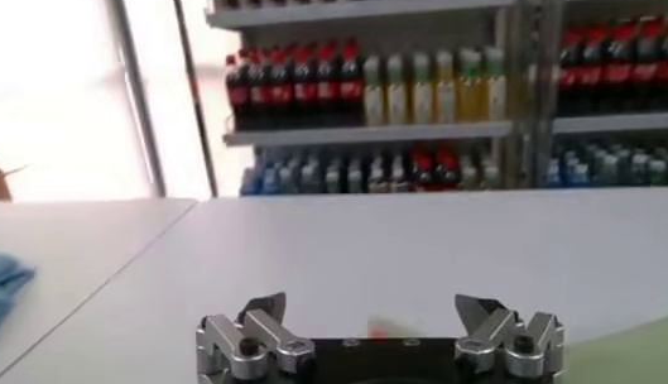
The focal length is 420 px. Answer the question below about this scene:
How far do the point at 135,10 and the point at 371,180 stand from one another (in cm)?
136.9

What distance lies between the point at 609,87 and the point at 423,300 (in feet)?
3.73

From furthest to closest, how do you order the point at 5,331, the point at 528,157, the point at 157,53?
the point at 157,53 > the point at 528,157 > the point at 5,331

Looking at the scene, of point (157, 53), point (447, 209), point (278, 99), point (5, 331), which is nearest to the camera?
point (5, 331)

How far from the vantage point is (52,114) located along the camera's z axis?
212.6 centimetres

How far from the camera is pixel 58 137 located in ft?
7.12

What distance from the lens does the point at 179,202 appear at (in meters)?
0.63

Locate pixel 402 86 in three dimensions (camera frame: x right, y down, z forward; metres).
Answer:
(0.203, -0.312, 1.236)

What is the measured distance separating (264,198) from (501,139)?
0.95 m

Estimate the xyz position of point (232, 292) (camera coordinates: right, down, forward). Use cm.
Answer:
(-9.9, 9.8, 41.0)

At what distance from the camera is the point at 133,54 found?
1.94 meters

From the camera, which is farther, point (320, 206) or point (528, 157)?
point (528, 157)

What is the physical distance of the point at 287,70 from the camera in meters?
1.27

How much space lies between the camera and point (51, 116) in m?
2.13

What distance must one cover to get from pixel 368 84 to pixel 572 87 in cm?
59.0

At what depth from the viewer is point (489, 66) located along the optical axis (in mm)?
1193

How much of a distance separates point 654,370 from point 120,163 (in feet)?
7.60

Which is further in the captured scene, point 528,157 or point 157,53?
point 157,53

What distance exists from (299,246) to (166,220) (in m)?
0.22

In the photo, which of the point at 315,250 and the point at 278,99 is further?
the point at 278,99

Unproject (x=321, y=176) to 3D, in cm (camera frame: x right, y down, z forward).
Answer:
(-4.1, -5.2, 140.0)

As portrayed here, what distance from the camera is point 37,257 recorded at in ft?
1.69

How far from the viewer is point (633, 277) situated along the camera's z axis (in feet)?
1.21
